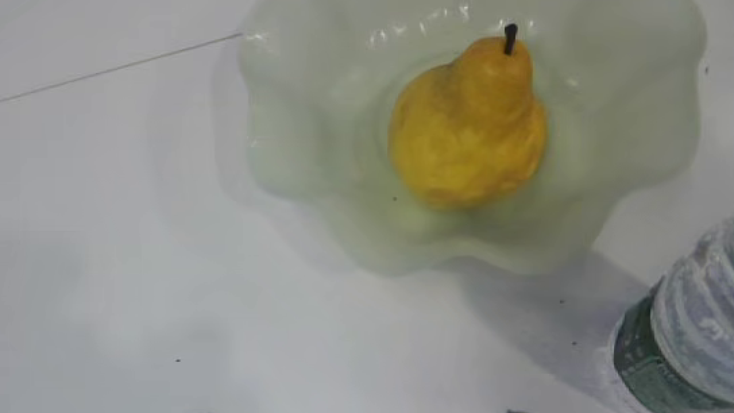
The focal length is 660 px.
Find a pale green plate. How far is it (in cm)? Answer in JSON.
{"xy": [331, 53], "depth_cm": 36.5}
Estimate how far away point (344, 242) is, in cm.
29.7
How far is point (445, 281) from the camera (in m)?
0.336
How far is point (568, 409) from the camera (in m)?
0.308
